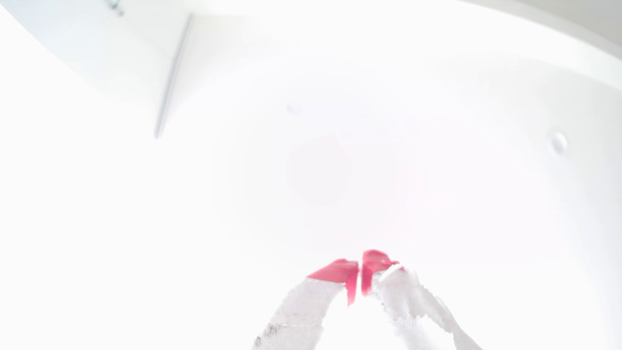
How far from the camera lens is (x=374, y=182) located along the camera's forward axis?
181 millimetres

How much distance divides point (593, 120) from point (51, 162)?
31.3 centimetres

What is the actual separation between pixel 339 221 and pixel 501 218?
8.2 cm

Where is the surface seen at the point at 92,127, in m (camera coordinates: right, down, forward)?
(-0.119, -0.028, 0.168)

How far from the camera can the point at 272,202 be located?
0.180 meters

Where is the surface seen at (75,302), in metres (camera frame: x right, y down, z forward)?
(-0.153, 0.073, 0.185)

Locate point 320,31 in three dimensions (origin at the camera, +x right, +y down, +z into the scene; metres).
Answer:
(-0.003, -0.074, 0.182)

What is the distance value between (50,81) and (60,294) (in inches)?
5.06

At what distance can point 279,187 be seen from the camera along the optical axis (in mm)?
180

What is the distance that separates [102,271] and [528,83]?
254mm

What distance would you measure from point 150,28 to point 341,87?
9.4 cm

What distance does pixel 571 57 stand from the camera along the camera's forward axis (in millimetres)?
185

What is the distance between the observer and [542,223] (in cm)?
18.3

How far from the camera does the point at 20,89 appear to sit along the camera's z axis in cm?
14.8

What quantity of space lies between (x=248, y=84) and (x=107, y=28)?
0.078 m

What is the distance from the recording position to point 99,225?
0.584 ft

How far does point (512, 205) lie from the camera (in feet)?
0.600

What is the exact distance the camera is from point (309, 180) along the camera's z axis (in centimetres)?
18.1
